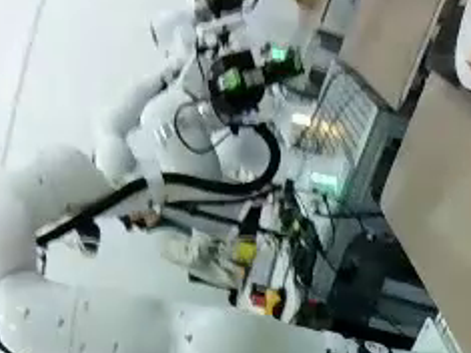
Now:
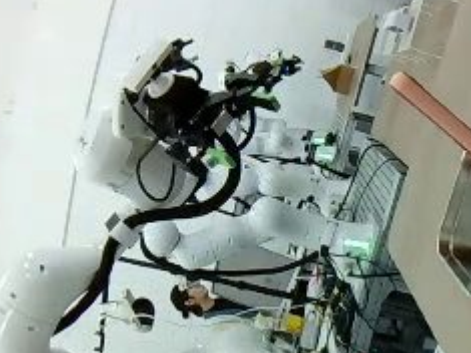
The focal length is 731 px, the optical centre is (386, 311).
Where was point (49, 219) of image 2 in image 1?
out of view
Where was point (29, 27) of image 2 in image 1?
out of view
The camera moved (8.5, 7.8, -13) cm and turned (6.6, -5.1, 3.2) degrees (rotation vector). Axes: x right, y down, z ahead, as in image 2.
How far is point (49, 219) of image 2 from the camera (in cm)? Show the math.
Same point in image 1: out of view, so can't triangulate
Depth ≈ 431.6 cm
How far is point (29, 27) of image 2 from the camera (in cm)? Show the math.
Same point in image 1: out of view, so can't triangulate
Depth ≈ 382.8 cm
